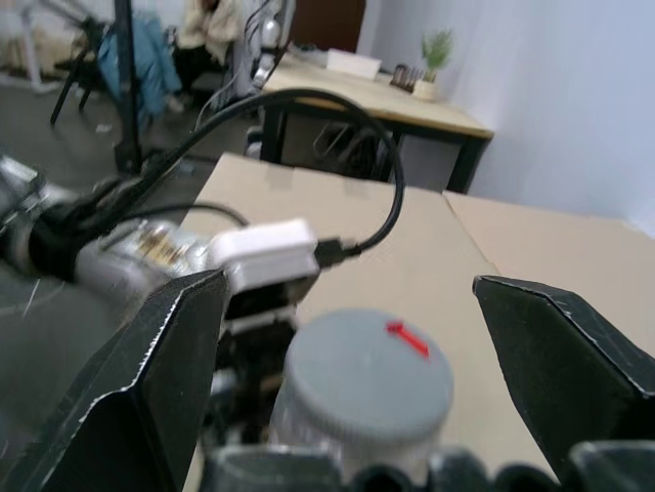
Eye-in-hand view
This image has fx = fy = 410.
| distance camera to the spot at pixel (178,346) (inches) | 2.7 |
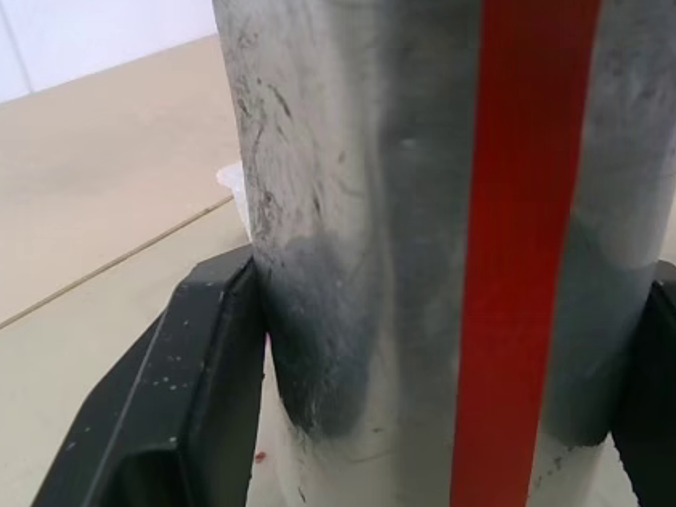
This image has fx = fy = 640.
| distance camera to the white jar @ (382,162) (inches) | 2.3 |
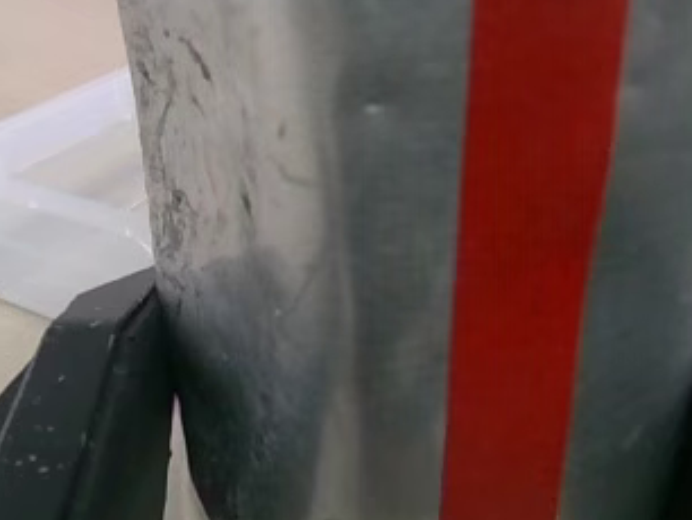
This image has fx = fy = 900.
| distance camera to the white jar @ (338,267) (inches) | 2.6 |
